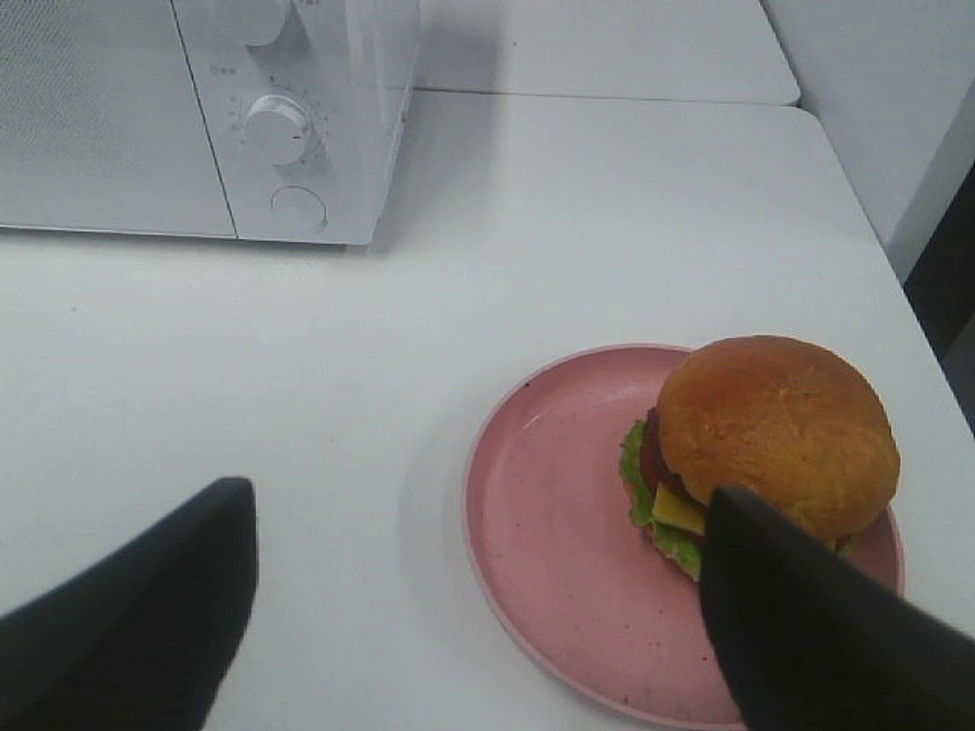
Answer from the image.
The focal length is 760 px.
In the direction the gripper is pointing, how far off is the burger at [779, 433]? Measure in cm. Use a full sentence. The along-axis distance from the fingertips to the burger at [779, 433] works out to 17.0 centimetres.
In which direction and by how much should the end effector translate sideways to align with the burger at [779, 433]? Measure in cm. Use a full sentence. Measured sideways from the fingers, the position of the burger at [779, 433] is 12.0 centimetres right.
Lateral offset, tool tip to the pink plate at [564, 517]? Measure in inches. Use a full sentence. The arm's lateral step to align the jaws with the pink plate at [564, 517] is 1.7 inches right.
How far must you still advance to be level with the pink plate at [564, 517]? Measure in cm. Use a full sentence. Projected onto the approach axis, the distance from the fingertips to the pink plate at [564, 517] comes to 22.0 centimetres.
